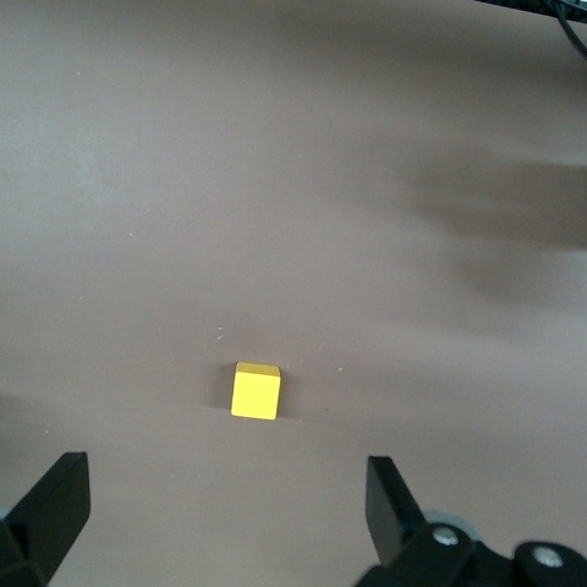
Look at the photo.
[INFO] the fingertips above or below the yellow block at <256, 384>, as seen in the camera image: below
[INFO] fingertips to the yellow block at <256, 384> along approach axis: 345 millimeters
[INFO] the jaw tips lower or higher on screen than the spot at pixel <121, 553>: higher
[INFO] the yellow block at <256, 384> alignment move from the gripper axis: right: 6 millimeters; down: 78 millimeters
